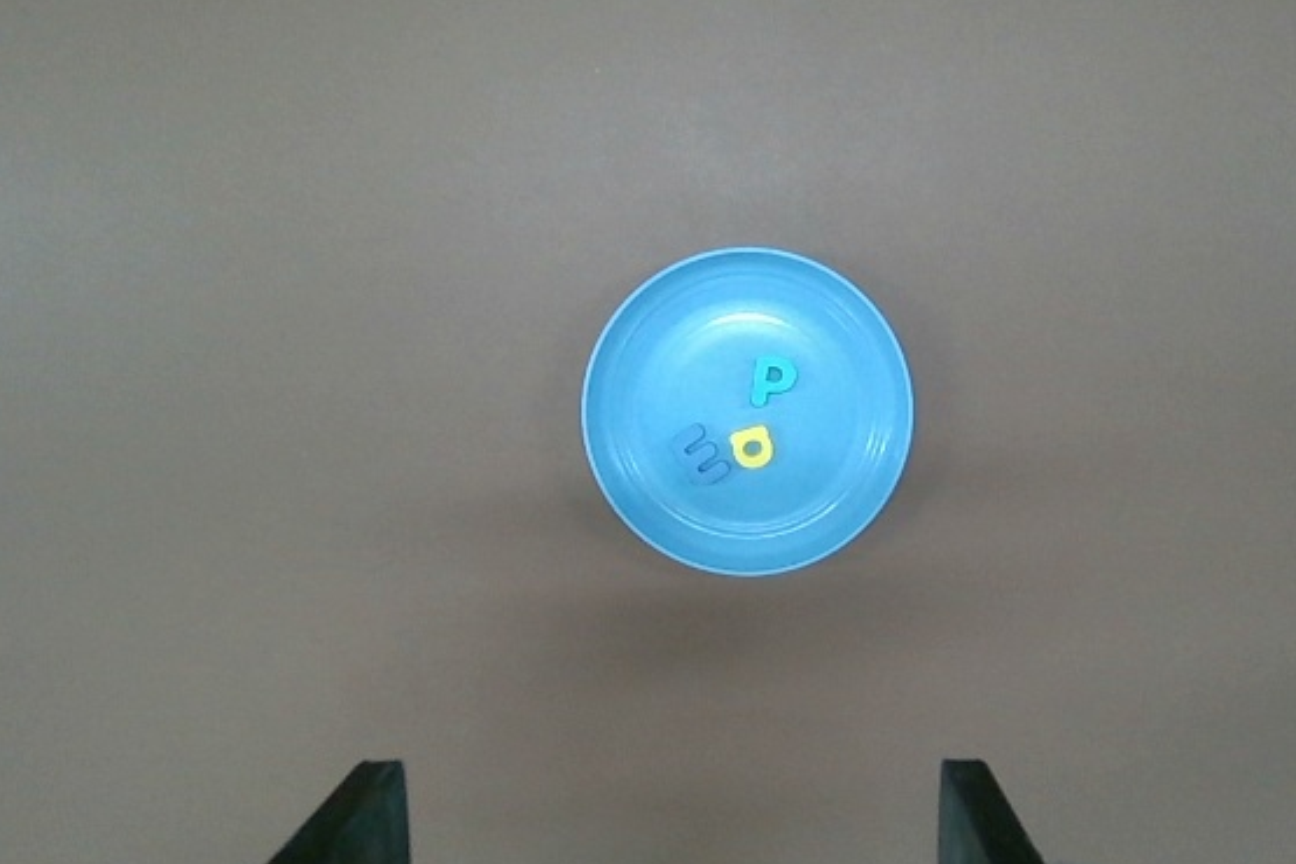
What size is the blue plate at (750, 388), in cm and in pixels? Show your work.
Real size ~ 19.6 cm
Opposite edges: (582, 410), (911, 410)
Size in pixels = 911 - 582 = 329 px
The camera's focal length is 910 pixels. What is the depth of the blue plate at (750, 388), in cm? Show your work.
Distance = focal length * real size / size in pixels = 910 * 19.6 / 329 = 54.2 cm
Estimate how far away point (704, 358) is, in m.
0.55
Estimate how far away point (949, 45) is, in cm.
53.0
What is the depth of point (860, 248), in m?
0.55
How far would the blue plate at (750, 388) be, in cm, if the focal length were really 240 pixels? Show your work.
Distance = focal length * real size / size in pixels = 240 * 19.6 / 329 = 14.3 cm
